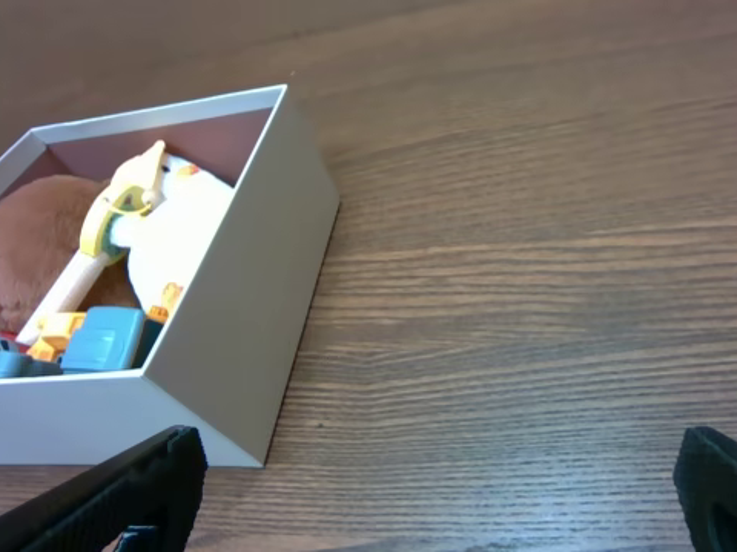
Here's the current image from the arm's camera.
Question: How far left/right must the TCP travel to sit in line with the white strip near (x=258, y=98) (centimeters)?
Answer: left by 10.8

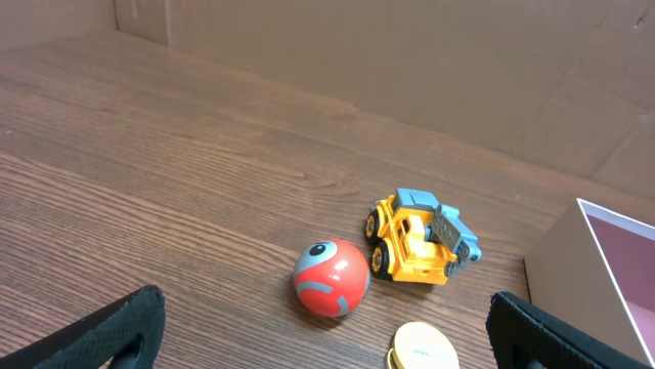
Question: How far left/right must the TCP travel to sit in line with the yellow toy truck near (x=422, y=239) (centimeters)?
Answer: right by 7.8

